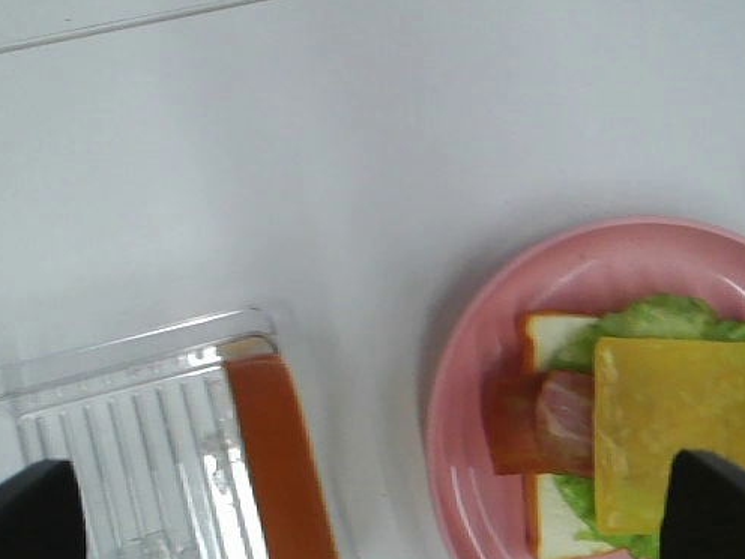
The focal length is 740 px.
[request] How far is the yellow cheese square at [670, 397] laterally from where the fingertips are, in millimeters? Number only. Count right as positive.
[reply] 130
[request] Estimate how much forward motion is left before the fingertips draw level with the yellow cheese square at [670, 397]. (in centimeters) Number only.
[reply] 18.1
